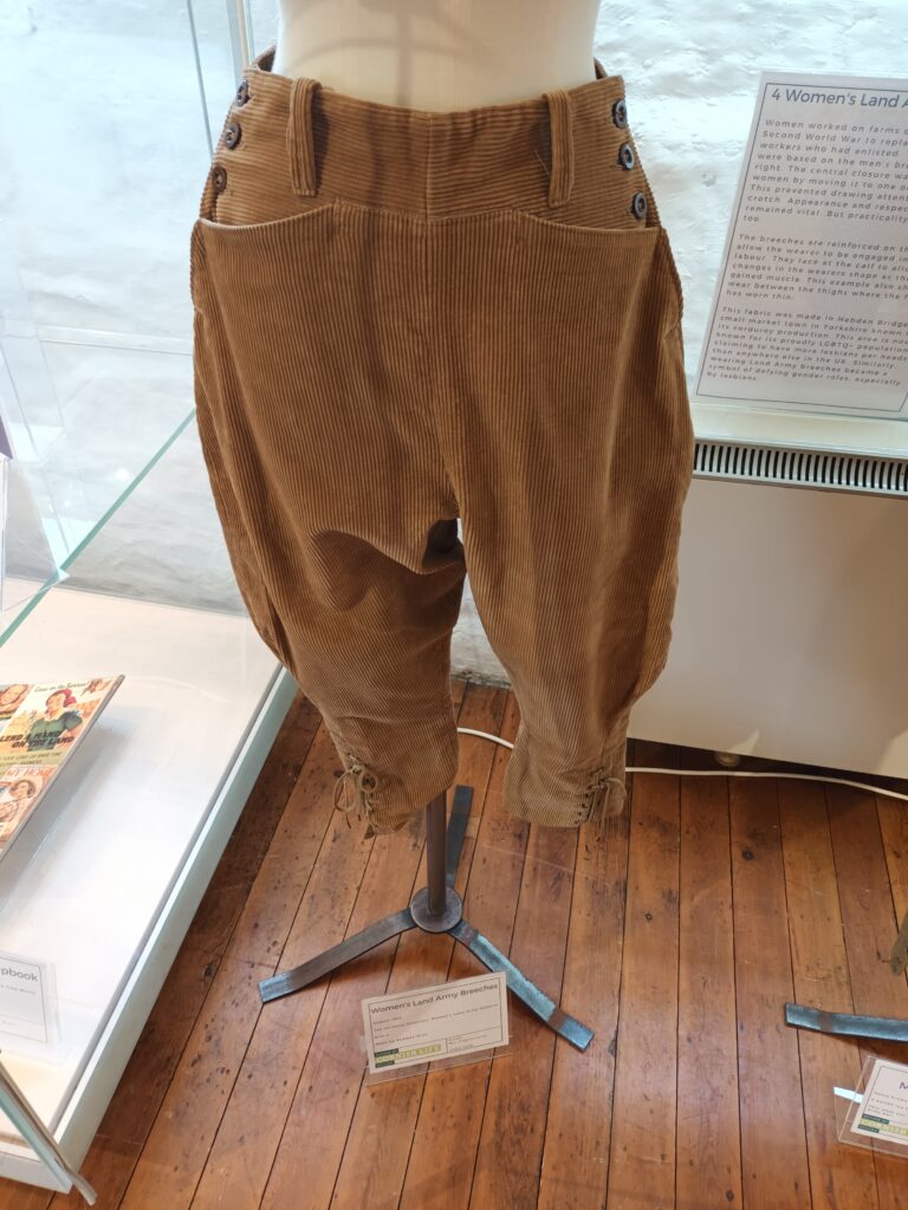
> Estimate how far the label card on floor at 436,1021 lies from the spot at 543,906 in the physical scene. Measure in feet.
1.1
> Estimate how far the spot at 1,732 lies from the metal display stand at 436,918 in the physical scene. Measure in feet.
2.3
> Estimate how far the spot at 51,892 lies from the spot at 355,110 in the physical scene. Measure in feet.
4.0
